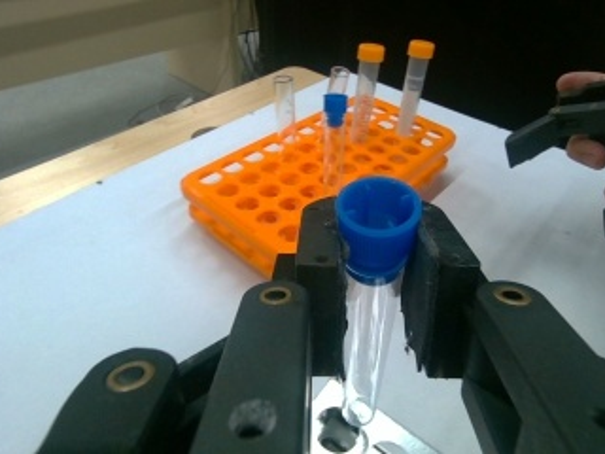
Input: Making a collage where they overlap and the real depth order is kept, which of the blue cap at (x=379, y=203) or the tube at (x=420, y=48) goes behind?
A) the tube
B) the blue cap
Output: A
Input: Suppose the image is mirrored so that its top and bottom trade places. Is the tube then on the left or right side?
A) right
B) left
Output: A
